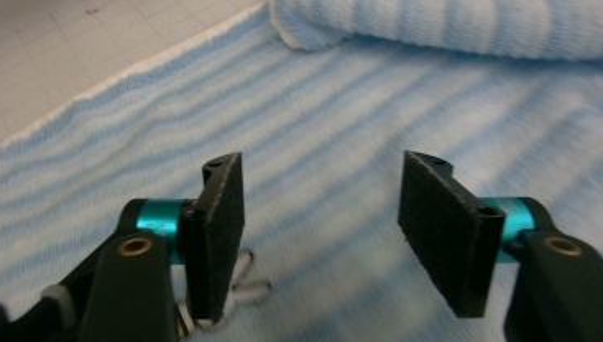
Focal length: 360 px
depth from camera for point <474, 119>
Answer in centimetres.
15.0 centimetres
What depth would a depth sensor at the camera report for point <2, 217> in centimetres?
14.9 centimetres
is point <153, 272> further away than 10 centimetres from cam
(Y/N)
N
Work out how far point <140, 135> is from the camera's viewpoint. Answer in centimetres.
16.6 centimetres
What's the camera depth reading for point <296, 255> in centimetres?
12.7 centimetres
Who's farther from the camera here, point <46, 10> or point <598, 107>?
Point <46, 10>
